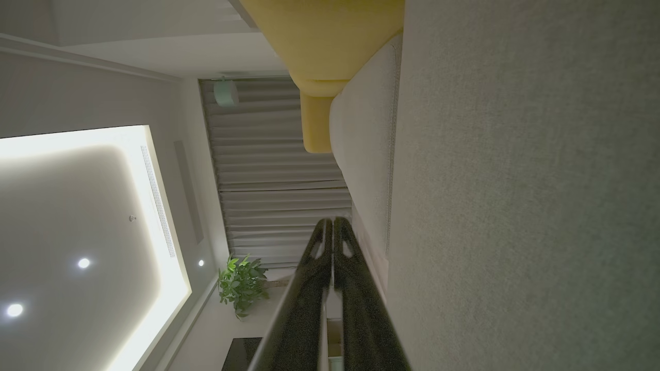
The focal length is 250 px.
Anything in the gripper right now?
no, nothing visible
Need depth of the spot at (90,141) from the camera. I need it in m.
2.06 m
Work out how far the green plant @ (243,284) is from the pleated curtain @ (278,180). I need it in m.
1.57 m
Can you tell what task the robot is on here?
not clear from this frame
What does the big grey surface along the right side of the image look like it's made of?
It looks like woven fabric upholstery.
